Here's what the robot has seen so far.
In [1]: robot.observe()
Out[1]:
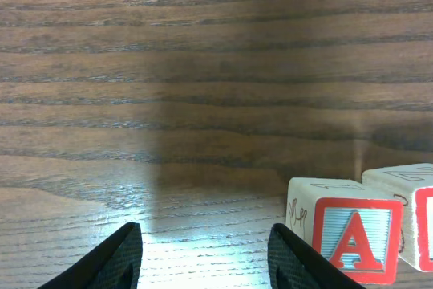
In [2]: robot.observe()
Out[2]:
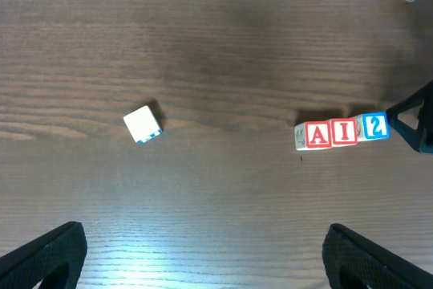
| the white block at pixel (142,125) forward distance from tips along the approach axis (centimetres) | 19.0 |
